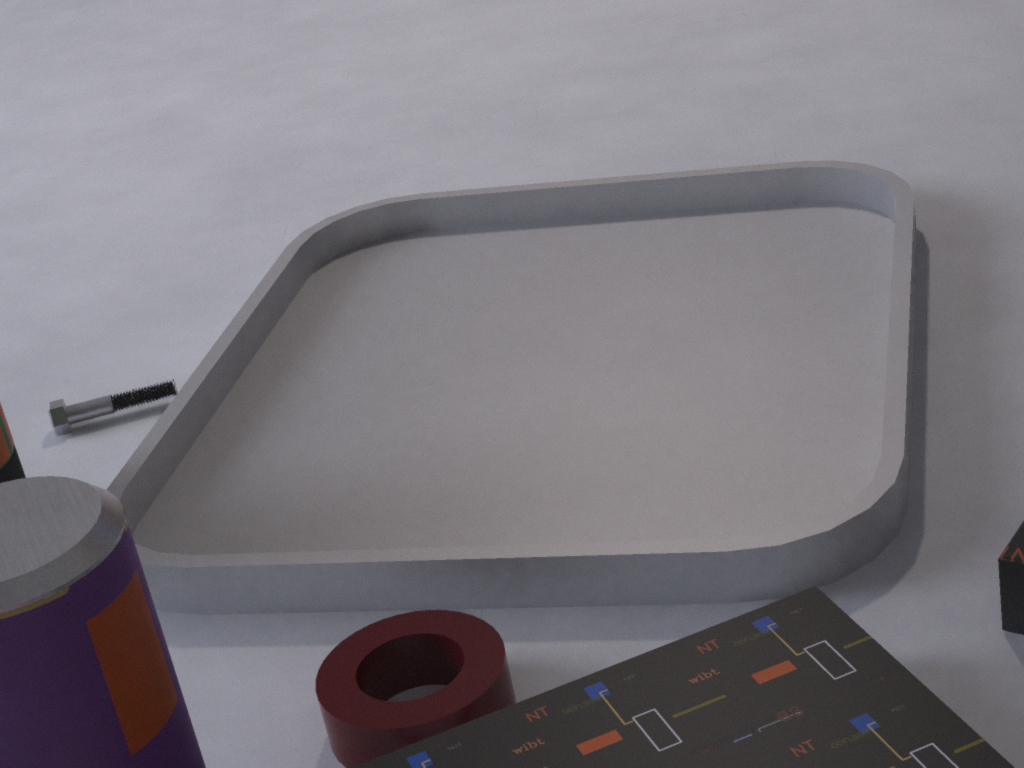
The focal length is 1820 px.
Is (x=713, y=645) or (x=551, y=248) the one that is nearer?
(x=713, y=645)

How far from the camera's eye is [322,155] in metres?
0.990

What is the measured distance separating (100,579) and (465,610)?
207 millimetres

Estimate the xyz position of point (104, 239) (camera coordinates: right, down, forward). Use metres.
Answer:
(-0.209, -0.074, 0.933)

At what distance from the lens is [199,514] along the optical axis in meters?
0.656

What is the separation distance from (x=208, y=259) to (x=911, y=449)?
1.304 ft

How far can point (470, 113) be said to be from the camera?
1009mm

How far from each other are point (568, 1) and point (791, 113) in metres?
0.293

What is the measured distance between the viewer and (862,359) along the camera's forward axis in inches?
26.50

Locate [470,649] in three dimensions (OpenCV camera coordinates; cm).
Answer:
(-1.2, 7.7, 52.6)

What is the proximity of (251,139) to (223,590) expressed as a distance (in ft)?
1.606

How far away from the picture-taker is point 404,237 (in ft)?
2.810

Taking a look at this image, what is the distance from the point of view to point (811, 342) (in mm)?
692

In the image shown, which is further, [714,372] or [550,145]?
[550,145]

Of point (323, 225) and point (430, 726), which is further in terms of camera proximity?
point (323, 225)

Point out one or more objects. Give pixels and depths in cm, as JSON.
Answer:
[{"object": "tray", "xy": [549, 401], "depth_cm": 68.6}]

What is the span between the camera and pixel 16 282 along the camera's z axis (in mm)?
901

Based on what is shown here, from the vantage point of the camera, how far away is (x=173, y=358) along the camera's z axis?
788mm
